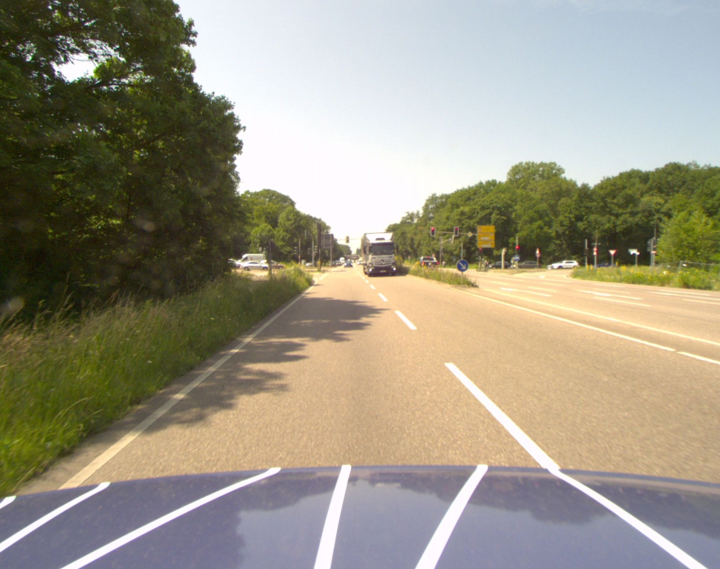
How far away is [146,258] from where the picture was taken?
1915 cm

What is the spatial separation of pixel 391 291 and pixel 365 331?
10651 millimetres

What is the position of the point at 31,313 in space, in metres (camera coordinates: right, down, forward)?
(-9.63, 0.82, 11.49)

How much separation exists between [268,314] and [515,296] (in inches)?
424

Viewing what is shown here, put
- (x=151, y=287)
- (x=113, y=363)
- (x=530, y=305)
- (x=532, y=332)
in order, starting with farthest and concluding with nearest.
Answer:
(x=151, y=287)
(x=530, y=305)
(x=532, y=332)
(x=113, y=363)

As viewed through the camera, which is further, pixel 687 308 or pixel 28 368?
pixel 687 308

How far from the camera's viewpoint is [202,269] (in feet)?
80.0

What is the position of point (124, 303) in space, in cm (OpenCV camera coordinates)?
(-1001, 77, 1680)

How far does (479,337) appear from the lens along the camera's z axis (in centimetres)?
839

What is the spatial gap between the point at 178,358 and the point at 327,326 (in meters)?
4.29

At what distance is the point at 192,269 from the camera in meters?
22.0

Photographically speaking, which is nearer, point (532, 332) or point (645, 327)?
point (532, 332)

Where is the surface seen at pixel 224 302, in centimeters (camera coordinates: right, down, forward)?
(-365, 47, 1064)

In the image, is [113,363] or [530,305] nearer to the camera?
[113,363]

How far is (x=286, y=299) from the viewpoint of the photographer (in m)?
15.1

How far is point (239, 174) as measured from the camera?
965 inches

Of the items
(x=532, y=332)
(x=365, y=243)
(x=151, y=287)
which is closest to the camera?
(x=532, y=332)

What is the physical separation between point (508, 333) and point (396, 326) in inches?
103

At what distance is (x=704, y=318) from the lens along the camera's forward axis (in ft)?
38.4

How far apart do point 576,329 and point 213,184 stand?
1049cm

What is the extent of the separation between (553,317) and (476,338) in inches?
154

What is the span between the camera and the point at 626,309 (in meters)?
13.4

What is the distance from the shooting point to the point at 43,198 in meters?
9.36
